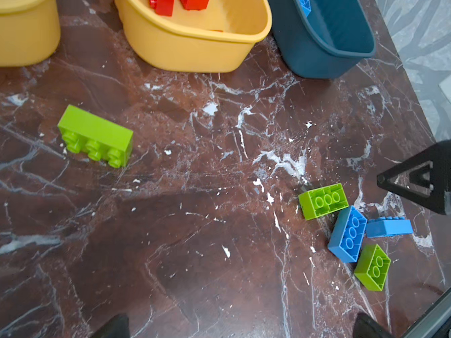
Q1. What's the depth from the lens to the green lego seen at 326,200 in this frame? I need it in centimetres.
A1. 29.8 cm, roughly.

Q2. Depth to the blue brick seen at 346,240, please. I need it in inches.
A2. Around 11.2 in.

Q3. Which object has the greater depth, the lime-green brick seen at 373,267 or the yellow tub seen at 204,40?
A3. That's the lime-green brick.

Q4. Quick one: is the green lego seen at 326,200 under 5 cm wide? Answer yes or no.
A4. yes

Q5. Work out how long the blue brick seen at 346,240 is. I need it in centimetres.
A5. 7.0 cm end to end.

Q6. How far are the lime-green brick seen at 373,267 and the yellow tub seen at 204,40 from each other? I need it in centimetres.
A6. ~31.6 cm

